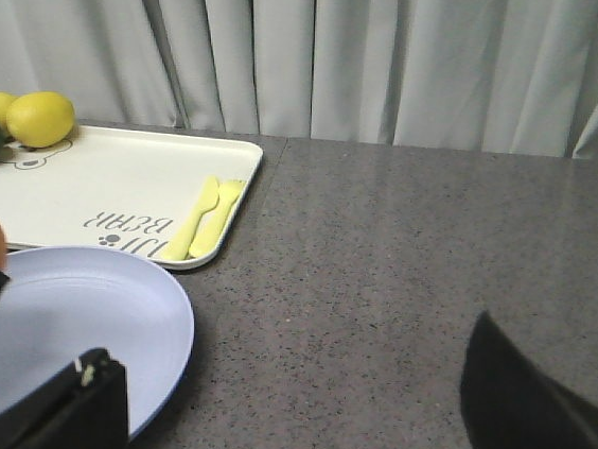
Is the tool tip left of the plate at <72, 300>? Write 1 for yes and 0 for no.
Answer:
0
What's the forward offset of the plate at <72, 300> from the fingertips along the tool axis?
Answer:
I'd say 0.281 metres.
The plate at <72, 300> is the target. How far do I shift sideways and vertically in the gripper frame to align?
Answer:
Move 0.173 metres to the left and 0.126 metres down.
